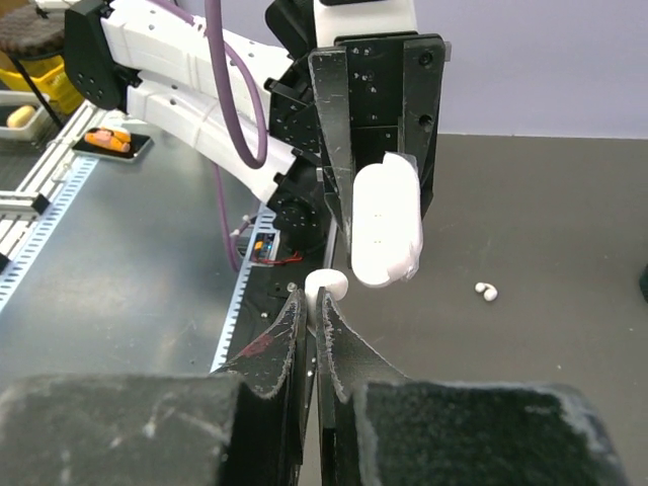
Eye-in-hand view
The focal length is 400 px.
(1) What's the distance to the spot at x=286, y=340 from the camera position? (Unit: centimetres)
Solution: 9.6 centimetres
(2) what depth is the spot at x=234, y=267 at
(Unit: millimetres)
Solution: 577 millimetres
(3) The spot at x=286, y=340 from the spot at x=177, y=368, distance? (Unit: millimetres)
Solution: 460 millimetres
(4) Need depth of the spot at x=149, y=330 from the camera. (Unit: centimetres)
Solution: 53.3 centimetres
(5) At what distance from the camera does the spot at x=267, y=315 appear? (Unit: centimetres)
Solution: 52.7 centimetres
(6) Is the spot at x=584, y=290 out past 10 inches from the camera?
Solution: Yes
